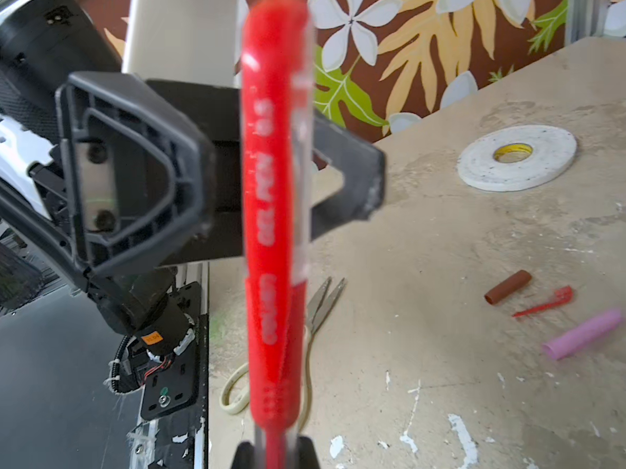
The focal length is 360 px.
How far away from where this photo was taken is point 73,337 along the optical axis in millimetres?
548

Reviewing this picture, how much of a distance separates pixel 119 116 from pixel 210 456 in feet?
1.084

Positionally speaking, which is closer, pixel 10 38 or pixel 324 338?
pixel 10 38

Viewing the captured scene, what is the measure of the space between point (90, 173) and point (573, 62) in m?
0.723

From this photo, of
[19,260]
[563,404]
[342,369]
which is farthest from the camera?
[19,260]

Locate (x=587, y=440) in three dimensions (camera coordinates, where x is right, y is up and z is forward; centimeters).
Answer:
(18.1, -13.1, 25.9)

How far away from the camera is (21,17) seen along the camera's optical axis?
16.3 centimetres

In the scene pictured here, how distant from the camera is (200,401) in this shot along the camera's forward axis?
37.8cm

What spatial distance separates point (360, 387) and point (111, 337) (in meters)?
0.400

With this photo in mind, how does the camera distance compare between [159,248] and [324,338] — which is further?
[324,338]

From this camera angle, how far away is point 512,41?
27.36 inches

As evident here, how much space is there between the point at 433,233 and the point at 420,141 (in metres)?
0.214

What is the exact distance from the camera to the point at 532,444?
26.4cm

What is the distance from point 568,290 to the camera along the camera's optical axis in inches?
13.26

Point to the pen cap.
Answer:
[274,55]

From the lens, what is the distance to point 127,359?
45.4 centimetres

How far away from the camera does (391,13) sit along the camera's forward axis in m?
0.616

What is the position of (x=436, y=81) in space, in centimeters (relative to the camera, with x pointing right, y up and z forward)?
(21.3, 25.3, 69.4)
